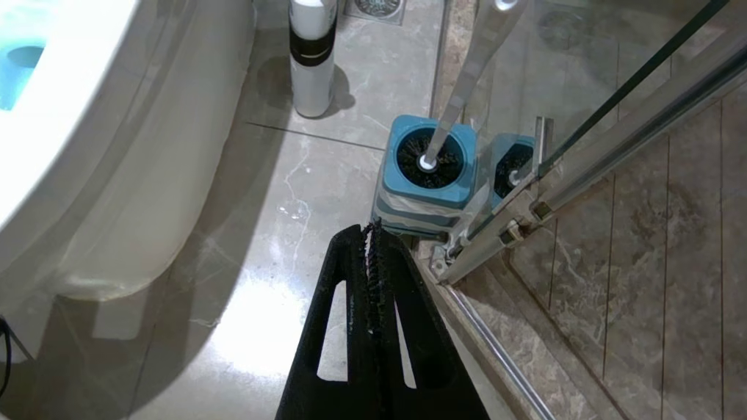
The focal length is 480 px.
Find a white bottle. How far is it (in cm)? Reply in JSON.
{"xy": [311, 59], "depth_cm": 61.1}
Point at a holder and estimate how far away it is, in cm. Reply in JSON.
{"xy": [431, 172], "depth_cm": 54.7}
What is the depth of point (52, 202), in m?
0.30
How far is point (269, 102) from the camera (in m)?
0.75
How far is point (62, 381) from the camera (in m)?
0.65
